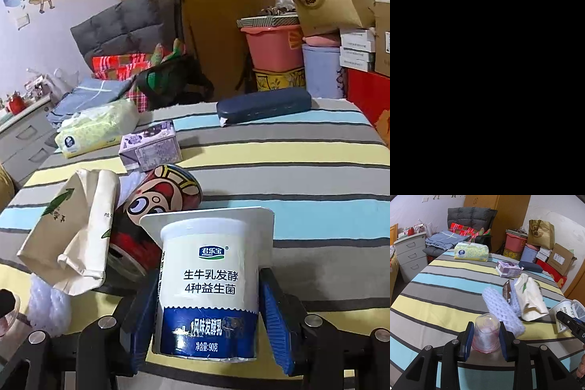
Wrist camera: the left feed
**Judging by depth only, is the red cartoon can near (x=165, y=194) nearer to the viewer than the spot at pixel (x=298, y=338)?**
No

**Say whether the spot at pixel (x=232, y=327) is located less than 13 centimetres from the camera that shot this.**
Yes

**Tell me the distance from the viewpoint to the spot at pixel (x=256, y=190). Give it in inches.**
8.7 inches

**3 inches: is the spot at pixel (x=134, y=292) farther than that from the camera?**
Yes

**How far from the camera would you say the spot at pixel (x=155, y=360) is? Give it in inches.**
4.9 inches

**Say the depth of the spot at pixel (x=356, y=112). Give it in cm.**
30.2 centimetres

